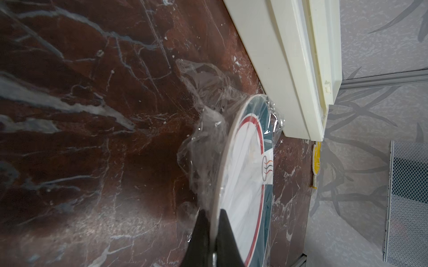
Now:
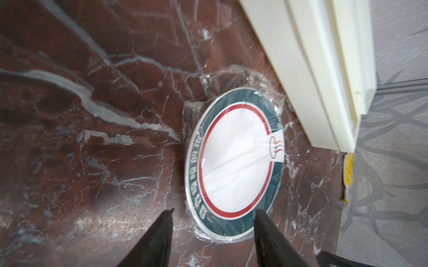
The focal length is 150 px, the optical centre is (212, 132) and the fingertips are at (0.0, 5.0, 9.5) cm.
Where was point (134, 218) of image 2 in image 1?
[66, 231]
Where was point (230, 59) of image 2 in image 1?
[198, 35]
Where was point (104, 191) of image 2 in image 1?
[11, 198]
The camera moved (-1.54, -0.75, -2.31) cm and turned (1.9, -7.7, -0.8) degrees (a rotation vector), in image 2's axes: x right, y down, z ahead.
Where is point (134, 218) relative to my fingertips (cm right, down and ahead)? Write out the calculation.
Match in image 1: (66, 231)
Lens distortion: small
With the camera's turn undone = (66, 231) rotated by (-1.9, 7.7, 0.8) degrees = (97, 225)
Shift in x = 97 − 134 = -37 px
Pixels from centre = 97 − 212 = -115 px
Depth = (focal length × move right − pixels from centre × move ahead) / shift = (150 × (-1.54) − (-115) × (-2.31)) / (-37) = (-231 − 265.65) / (-37) = -496.65 / (-37) = 13.4 cm
Right of the camera ≈ -7.1 cm
Down from the camera ≈ 7.2 cm
From the fingertips = (right, down, depth) − fingertips = (-7.1, 7.2, 13.4) − (0.0, 5.0, 9.5) = (-7.1, 2.2, 3.9) cm
Between the fingers? no
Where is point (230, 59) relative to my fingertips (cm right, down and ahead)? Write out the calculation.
Match in image 1: (198, 35)
Lens distortion: small
With the camera's turn undone = (198, 35) rotated by (-1.9, 7.7, 0.8) degrees = (220, 42)
Shift in y = 42 − 59 = -17 px
Pixels from centre = 42 − 132 = -90 px
Depth = (focal length × move down − pixels from centre × move ahead) / shift = (150 × (-0.75) − (-90) × (-2.31)) / (-17) = (-112.5 − 207.9) / (-17) = -320.4 / (-17) = 18.8 cm
Right of the camera ≈ 2.2 cm
Down from the camera ≈ -8.7 cm
From the fingertips = (right, down, depth) − fingertips = (2.2, -8.7, 18.8) − (0.0, 5.0, 9.5) = (2.2, -13.7, 9.3) cm
Between the fingers? no
